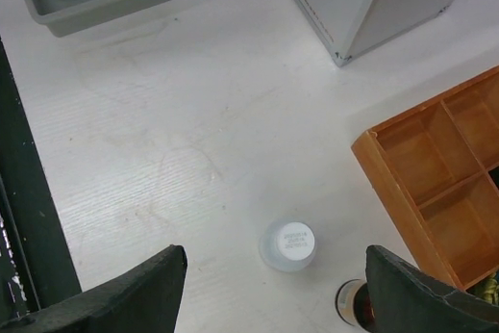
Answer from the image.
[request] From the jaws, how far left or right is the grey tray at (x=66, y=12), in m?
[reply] left: 0.202 m
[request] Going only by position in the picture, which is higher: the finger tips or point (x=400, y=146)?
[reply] point (x=400, y=146)
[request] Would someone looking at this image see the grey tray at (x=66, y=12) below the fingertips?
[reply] no
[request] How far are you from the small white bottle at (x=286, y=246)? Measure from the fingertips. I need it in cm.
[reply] 12.7 cm
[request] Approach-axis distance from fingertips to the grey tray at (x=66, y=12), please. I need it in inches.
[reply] 11.5 in
